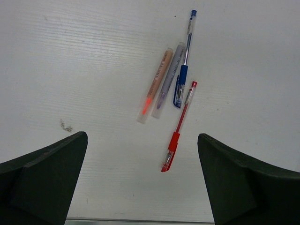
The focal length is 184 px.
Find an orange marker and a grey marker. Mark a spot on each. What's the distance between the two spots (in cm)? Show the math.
Orange marker: at (155, 86), depth ≈ 27.4 cm
Grey marker: at (169, 78), depth ≈ 27.6 cm
Offset in the image plane ≈ 2.5 cm
Depth offset = 27.6 − 27.4 = 0.2 cm
Straight-line distance = √(offset in the image plane² + depth offset²) = √(2.5² + 0.2²) = 2.5 cm
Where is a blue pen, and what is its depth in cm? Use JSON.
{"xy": [184, 65], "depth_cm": 27.6}
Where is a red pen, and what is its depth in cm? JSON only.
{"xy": [180, 125], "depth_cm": 28.7}
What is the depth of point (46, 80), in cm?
25.9
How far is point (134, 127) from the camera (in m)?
0.279
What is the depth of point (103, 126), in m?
0.274
